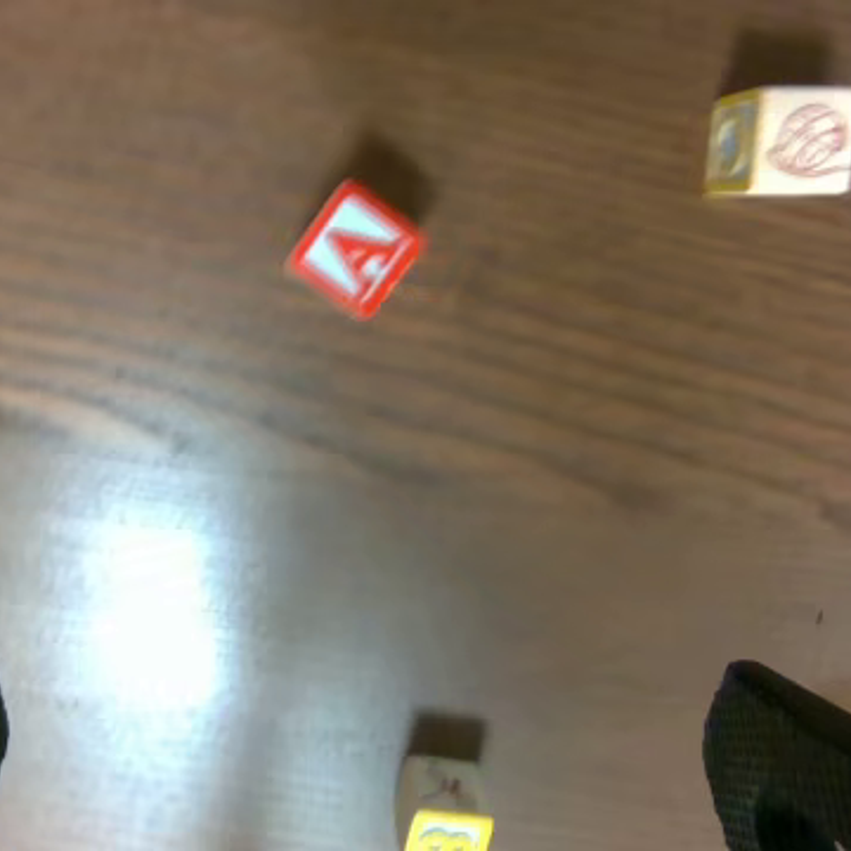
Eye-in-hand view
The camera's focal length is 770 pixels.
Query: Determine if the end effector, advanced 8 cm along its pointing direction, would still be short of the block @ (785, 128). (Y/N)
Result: Y
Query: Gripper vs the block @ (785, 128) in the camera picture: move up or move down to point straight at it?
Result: up
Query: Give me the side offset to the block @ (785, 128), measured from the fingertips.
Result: right 12.6 cm
